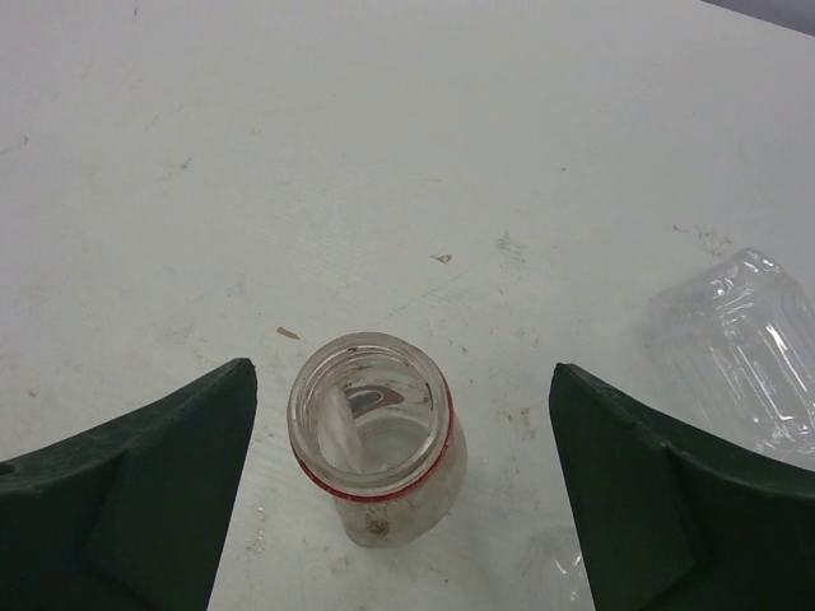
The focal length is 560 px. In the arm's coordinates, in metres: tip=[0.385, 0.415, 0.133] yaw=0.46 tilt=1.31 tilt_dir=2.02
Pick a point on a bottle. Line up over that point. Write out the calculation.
Bottle: at (378, 442)
Where the gripper would land: (402, 372)
Error right in the picture ~ -0.006 m
Error up in the picture ~ -0.021 m
Picture right, in the arm's axes = (cos(yaw), sin(yaw)) = (cos(0.46), sin(0.46)) = (0.896, 0.444)
Picture up, in the arm's axes = (-sin(yaw), cos(yaw)) = (-0.444, 0.896)
Move = error right * picture right + error up * picture up = -0.006 * (0.896, 0.444) + (-0.021) * (-0.444, 0.896) = (0.004, -0.021) m
Goal = tip + move = (0.385, 0.415) + (0.004, -0.021) = (0.389, 0.394) m
Length of the move = sqrt(0.004**2 + (-0.021)**2) = 0.021 m
Already lined up (within 0.02 m)? 0.021 >= 0.02, so no
